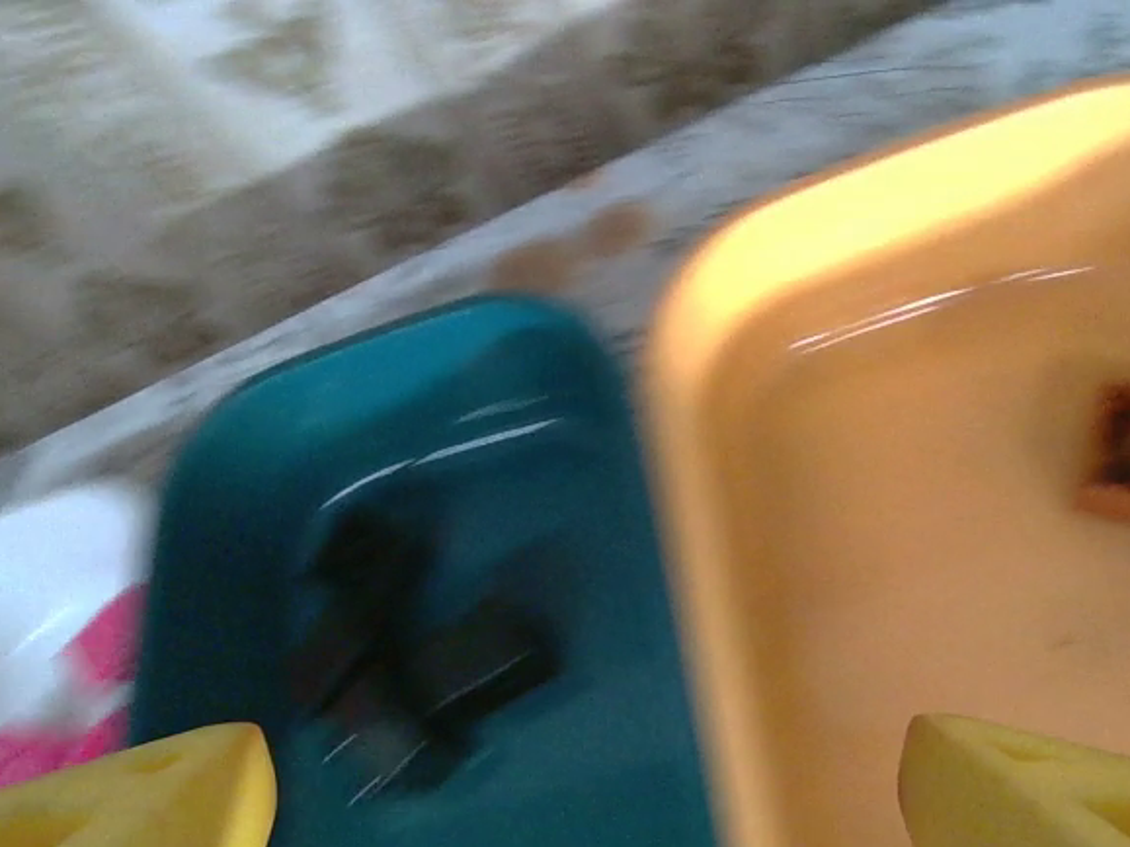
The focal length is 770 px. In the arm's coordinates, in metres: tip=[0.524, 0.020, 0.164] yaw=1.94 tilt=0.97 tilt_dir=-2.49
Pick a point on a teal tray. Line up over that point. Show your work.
Teal tray: pixel (486, 404)
Where the gripper would land: (722, 795)
Error right in the image ≈ -0.078 m
Error up in the image ≈ 0.132 m
Image right, in the arm's axes = (cos(yaw), sin(yaw)) = (cos(1.94), sin(1.94)) = (-0.361, 0.933)
Image up, in the arm's axes = (-sin(yaw), cos(yaw)) = (-0.933, -0.361)
Move = error right × image right + error up × image up = -0.078 × (-0.361, 0.933) + 0.132 × (-0.933, -0.361) = (-0.095, -0.120) m
Goal = tip + move = (0.524, 0.020) + (-0.095, -0.120) = (0.429, -0.100) m
Distance to move = √((-0.095)² + (-0.120)²) = 0.153 m
Lined up to begin with (within 0.02 m)? 0.153 ≥ 0.02, so no
